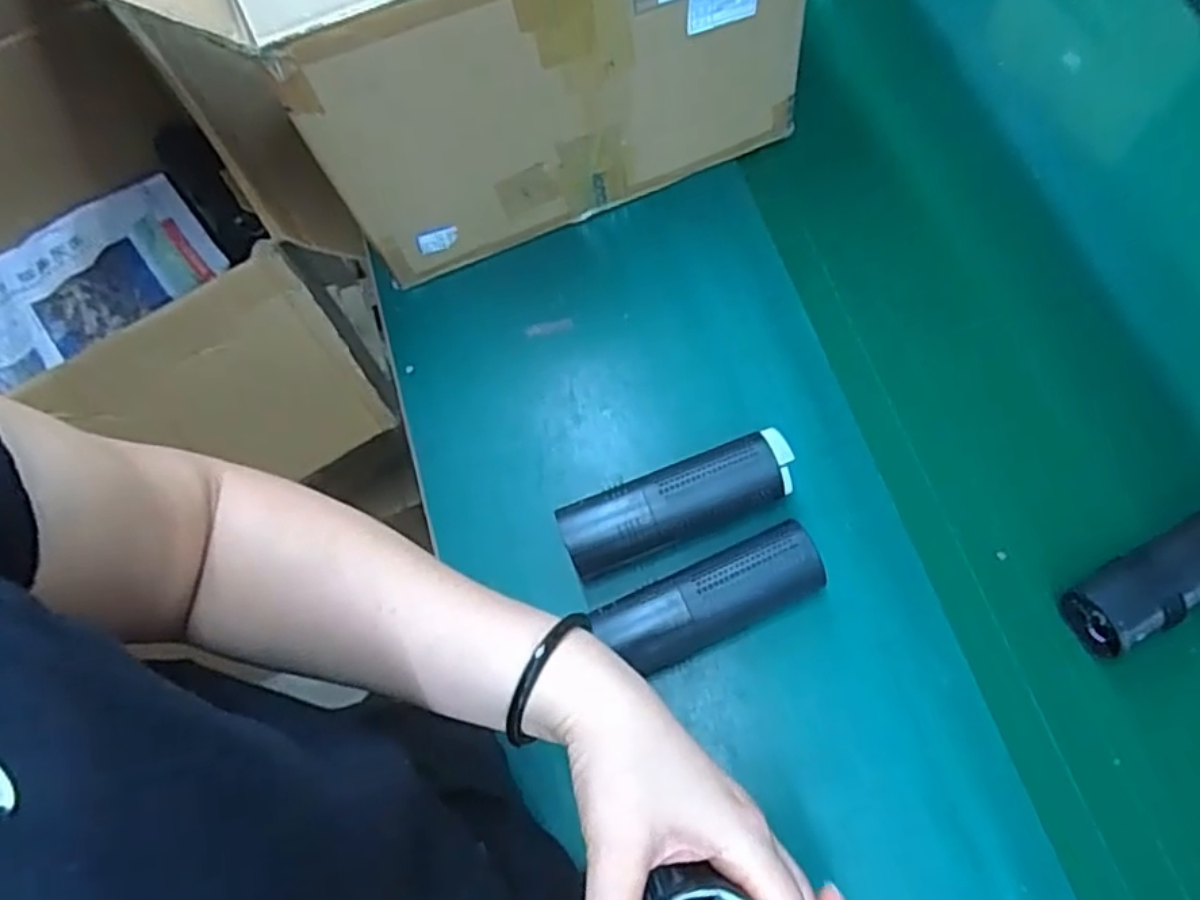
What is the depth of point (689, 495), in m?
0.554
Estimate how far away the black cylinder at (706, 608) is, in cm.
55.6
